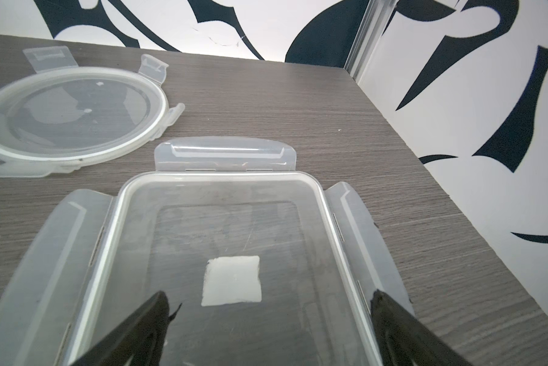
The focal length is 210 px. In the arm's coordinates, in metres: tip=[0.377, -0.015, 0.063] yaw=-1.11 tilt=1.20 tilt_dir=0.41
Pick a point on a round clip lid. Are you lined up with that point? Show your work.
Round clip lid: at (75, 116)
Going straight down, the gripper lands at: (270, 323)
Gap right in the picture ≈ -0.209 m
Gap up in the picture ≈ 0.160 m
Picture right, in the arm's axes = (cos(yaw), sin(yaw)) = (cos(-1.11), sin(-1.11)) = (0.445, -0.896)
Picture up, in the arm's axes = (-sin(yaw), cos(yaw)) = (0.896, 0.445)
Move = gap right × picture right + gap up × picture up = -0.209 × (0.445, -0.896) + 0.160 × (0.896, 0.445) = (0.050, 0.258) m
Target = tip + move = (0.377, -0.015) + (0.050, 0.258) = (0.427, 0.243) m
Distance to move = √(0.050² + 0.258²) = 0.263 m
Lined up (within 0.02 m)? 0.263 ≥ 0.02, so no
